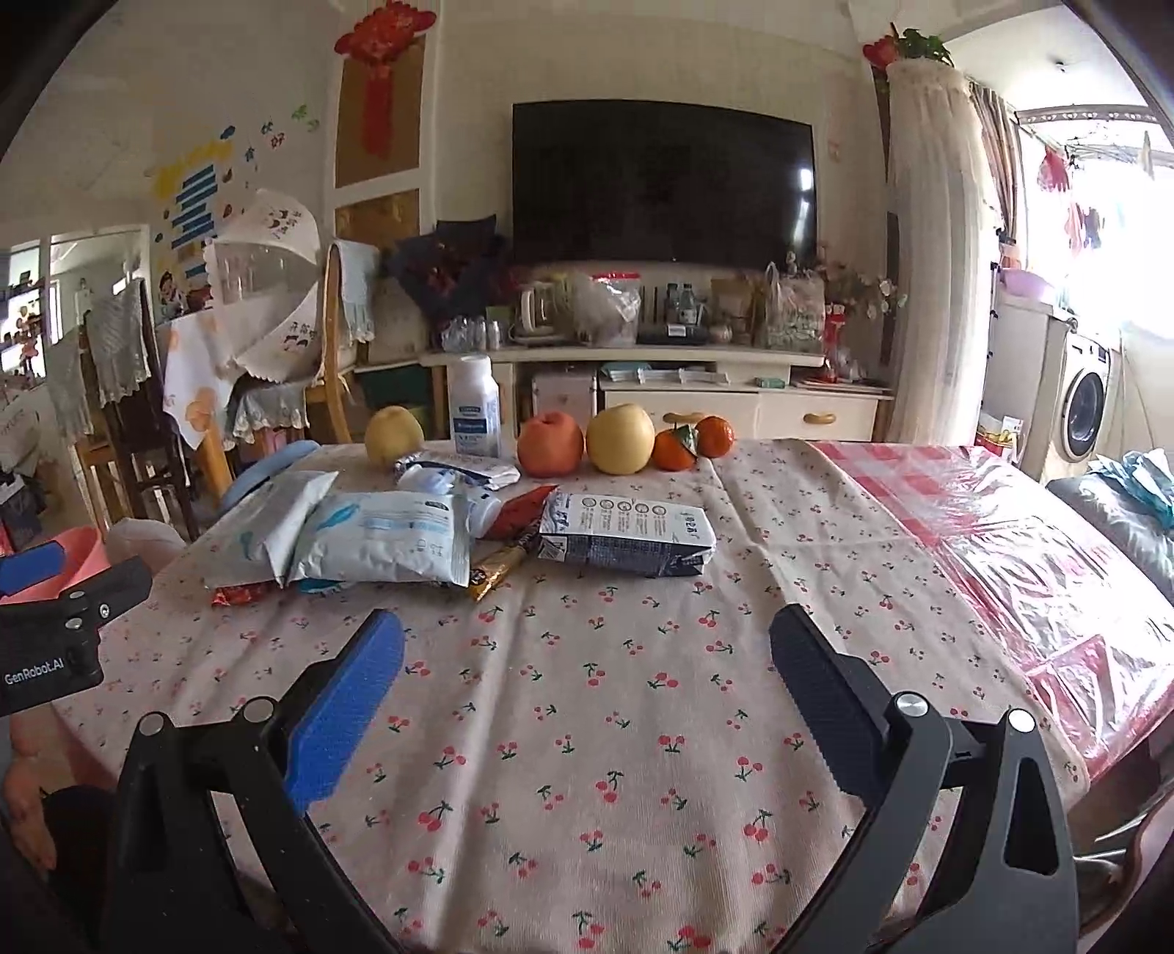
If you packed items into a bag while scanning the picture left to right, would the dark grey-and-white pouch go in after the red wrapper seen at (239,593)?

yes

Suppose the lens is sharp at the distance of the dark grey-and-white pouch. Is the white bottle seen at (474,404) blurry from being in front of the focus or behind the focus?

behind the focus

Relative to the white bottle seen at (474,404), does the dark grey-and-white pouch belong to the background or the foreground of the shot?

the foreground

Suppose the picture is mirrored left-to-right. Is the small red packet seen at (525,507) then to the left or right of the red wrapper seen at (239,593)?

left

